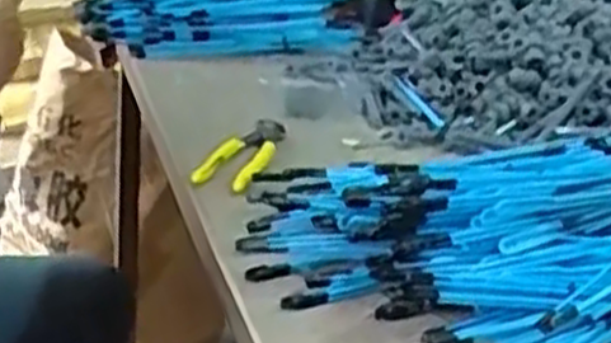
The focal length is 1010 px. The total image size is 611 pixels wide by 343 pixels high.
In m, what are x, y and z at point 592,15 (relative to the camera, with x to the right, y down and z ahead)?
(0.308, -0.167, 1.093)

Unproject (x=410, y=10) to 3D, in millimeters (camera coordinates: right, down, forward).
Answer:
(134, -205, 1288)

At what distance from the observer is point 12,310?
107.4 centimetres

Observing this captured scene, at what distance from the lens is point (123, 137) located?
147.2 cm

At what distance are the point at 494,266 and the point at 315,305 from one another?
12.0cm

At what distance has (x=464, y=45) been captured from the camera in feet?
3.729

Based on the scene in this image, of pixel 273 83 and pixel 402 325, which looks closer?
pixel 402 325

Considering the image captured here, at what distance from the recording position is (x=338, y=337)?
63.4cm

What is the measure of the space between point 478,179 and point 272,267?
154 millimetres

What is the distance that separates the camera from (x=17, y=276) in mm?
1078

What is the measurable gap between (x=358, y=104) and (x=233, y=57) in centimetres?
23.9

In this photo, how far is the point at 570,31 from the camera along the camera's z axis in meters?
1.086

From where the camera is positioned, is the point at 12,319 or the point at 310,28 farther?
the point at 310,28

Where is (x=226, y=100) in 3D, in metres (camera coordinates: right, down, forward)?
(-0.094, -0.084, 1.196)

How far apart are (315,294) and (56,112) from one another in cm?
89.2

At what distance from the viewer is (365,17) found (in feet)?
4.349

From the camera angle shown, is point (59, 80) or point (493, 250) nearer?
point (493, 250)

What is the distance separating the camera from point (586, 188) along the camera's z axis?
28.51 inches

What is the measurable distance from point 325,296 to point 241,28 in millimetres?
590

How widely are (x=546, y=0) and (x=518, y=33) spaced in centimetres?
8.0

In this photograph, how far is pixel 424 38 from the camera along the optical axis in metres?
1.169

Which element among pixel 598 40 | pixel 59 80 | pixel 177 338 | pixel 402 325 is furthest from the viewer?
pixel 177 338

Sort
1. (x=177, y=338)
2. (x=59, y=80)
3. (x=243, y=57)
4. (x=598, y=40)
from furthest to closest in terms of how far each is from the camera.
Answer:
(x=177, y=338)
(x=59, y=80)
(x=243, y=57)
(x=598, y=40)
